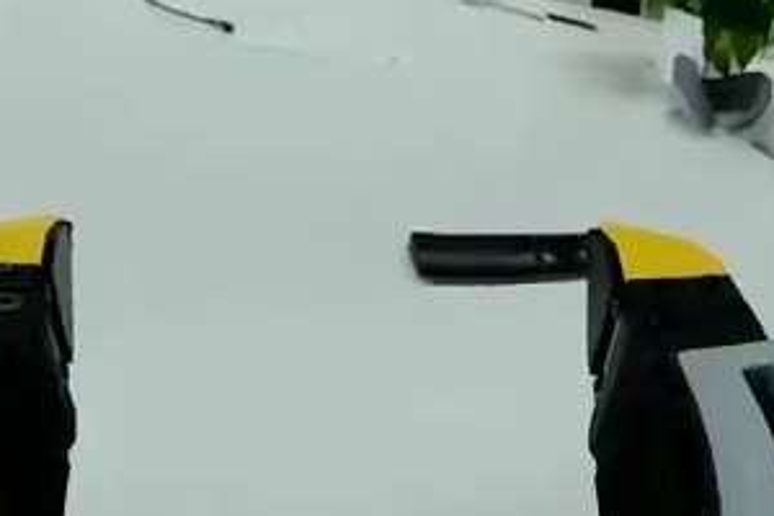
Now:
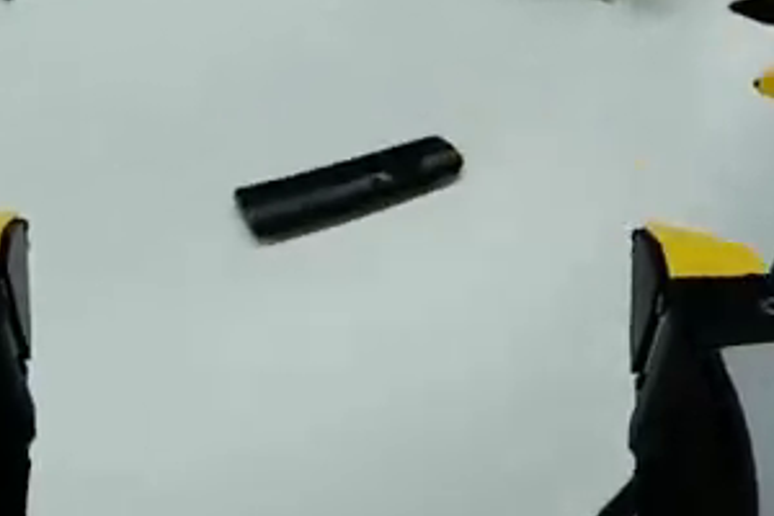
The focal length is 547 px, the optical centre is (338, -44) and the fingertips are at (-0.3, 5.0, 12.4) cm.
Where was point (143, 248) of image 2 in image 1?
[313, 263]
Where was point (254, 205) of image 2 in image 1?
[426, 250]
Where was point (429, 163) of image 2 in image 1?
[589, 254]
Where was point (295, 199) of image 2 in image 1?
[466, 256]
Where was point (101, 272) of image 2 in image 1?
[268, 272]
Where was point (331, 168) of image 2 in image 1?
[504, 238]
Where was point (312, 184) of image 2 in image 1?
[484, 247]
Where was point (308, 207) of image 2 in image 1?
[476, 266]
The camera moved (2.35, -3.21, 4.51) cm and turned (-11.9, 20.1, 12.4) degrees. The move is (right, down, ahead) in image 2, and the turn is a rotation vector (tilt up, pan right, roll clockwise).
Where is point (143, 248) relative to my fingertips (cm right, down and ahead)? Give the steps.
Match in image 1: (313, 263)
Lens distortion: too large to triangulate
Depth ≈ 25.7 cm
Right of the camera ≈ -10.8 cm
Down from the camera ≈ 16.1 cm
Offset = (right, down, depth) − fingertips = (-10.8, 16.1, 25.7) − (-0.3, 5.0, 12.4) = (-10.5, 11.1, 13.3) cm
Between the fingers? no
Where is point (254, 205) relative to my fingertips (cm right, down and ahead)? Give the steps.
Match in image 1: (426, 250)
Lens distortion: too large to triangulate
Depth ≈ 28.8 cm
Right of the camera ≈ -4.8 cm
Down from the camera ≈ 14.2 cm
Offset = (right, down, depth) − fingertips = (-4.8, 14.2, 28.8) − (-0.3, 5.0, 12.4) = (-4.5, 9.2, 16.4) cm
Between the fingers? no
